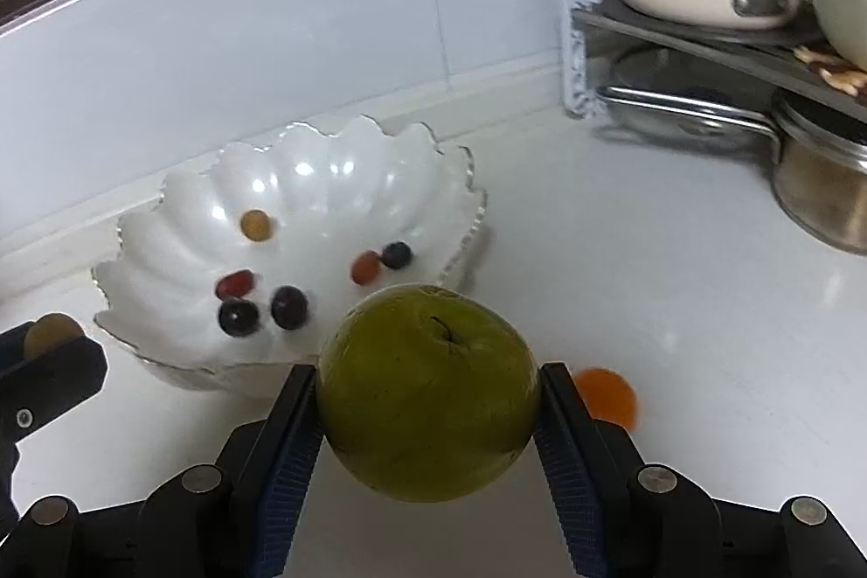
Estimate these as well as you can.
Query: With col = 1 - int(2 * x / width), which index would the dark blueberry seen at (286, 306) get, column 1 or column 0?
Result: Column 1.
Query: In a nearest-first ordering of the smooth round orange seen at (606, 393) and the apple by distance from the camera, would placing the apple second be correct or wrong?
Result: Wrong.
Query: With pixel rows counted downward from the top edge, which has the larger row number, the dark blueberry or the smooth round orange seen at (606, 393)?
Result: The smooth round orange.
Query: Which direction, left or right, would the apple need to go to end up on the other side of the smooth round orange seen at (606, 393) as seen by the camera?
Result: Right.
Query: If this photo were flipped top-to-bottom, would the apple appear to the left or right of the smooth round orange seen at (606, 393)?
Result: Left.
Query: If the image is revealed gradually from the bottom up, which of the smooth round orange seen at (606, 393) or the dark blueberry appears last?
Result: The dark blueberry.
